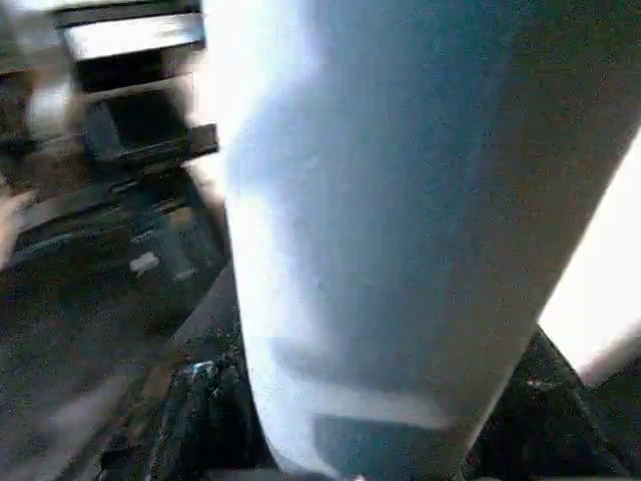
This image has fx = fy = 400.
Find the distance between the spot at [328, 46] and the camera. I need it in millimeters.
42mm
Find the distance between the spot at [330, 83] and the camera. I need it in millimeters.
43mm
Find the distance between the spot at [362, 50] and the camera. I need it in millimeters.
41mm
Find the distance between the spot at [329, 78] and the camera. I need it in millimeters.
43mm
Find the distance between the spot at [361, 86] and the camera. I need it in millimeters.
43mm
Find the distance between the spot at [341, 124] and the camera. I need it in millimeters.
45mm
